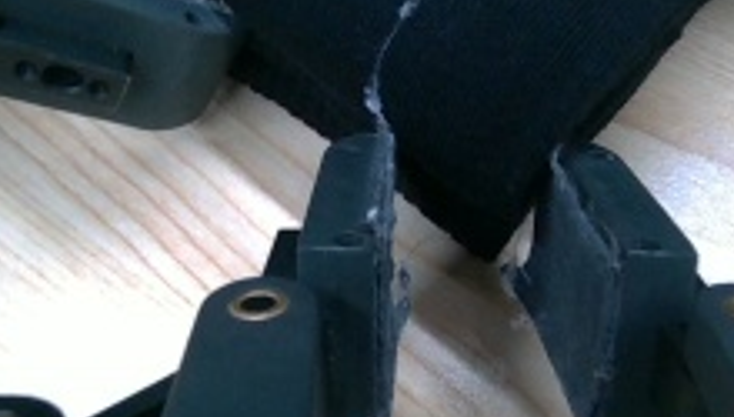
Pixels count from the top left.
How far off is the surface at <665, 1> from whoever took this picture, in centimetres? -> Roughly 7.9 cm.
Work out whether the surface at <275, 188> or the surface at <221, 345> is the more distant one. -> The farther one is the surface at <275, 188>.
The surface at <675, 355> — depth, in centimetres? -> Around 6.9 cm.
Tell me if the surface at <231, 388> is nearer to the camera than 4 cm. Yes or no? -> no
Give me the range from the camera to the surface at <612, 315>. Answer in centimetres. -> I'd estimate 6.9 cm.
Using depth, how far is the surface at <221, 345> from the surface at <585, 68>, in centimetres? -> About 4.8 cm, straight-line.
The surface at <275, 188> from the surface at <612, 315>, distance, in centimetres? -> About 7.4 cm apart.
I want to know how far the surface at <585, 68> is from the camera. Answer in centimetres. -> I'd estimate 7.9 cm.
